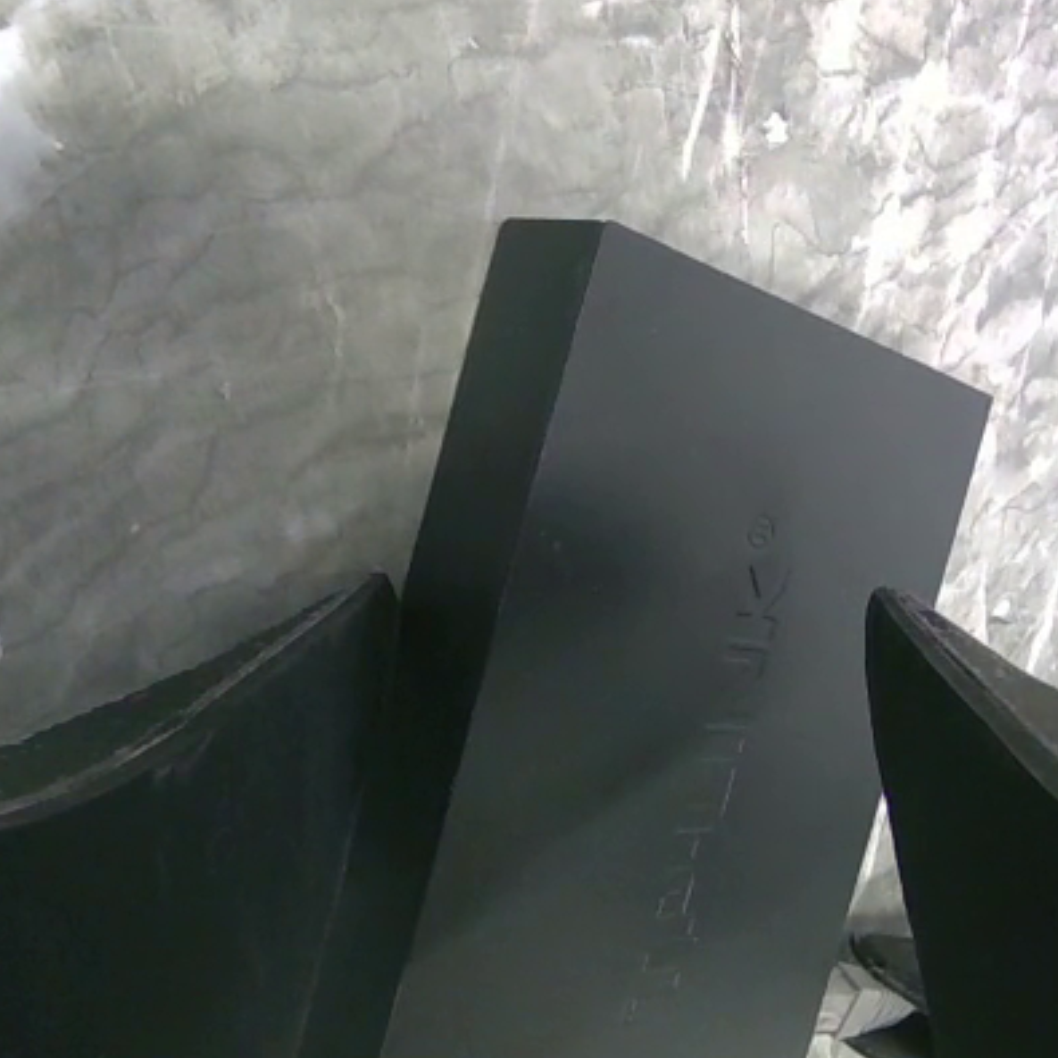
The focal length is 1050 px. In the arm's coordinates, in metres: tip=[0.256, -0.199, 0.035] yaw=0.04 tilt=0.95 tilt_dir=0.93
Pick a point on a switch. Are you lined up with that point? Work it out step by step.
Switch: at (697, 448)
Where the gripper would land, going straight down: (618, 606)
Gap right in the picture: about 0.015 m
Gap up in the picture: about 0.021 m
Picture right, in the arm's axes = (cos(yaw), sin(yaw)) = (cos(0.04), sin(0.04)) = (0.999, 0.040)
Picture up, in the arm's axes = (-sin(yaw), cos(yaw)) = (-0.040, 0.999)
Move = gap right * picture right + gap up * picture up = 0.015 * (0.999, 0.040) + 0.021 * (-0.040, 0.999) = (0.014, 0.022) m
New position = tip + move = (0.256, -0.199) + (0.014, 0.022) = (0.270, -0.177) m
Distance to move = sqrt(0.014^2 + 0.022^2) = 0.026 m
Lined up (within 0.02 m)? 0.026 >= 0.02, so no
